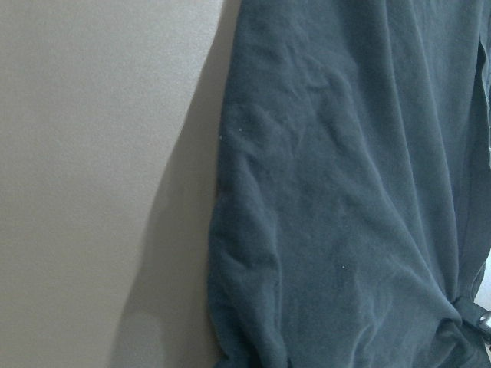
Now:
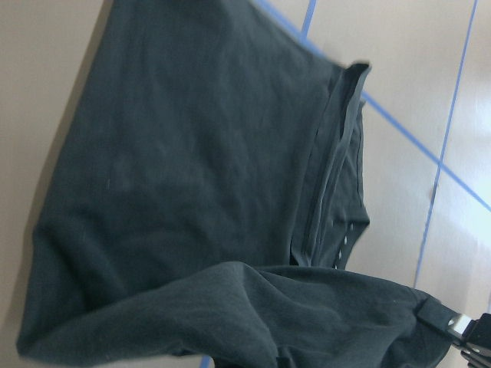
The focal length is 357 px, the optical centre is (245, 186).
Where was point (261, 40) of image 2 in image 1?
out of view
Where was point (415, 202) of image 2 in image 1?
out of view
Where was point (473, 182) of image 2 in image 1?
out of view
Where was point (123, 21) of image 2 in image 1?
out of view
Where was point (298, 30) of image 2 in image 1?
out of view
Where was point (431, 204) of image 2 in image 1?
out of view
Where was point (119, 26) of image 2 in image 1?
out of view
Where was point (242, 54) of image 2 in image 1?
out of view
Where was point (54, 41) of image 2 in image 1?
out of view
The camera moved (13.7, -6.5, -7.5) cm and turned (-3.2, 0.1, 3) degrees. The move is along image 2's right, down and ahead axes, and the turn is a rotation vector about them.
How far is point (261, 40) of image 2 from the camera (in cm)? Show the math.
Match in image 1: out of view, so can't triangulate
Estimated depth ~ 35.9 cm
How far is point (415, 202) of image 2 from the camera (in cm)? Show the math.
Match in image 1: out of view, so can't triangulate
Estimated depth ~ 58.9 cm
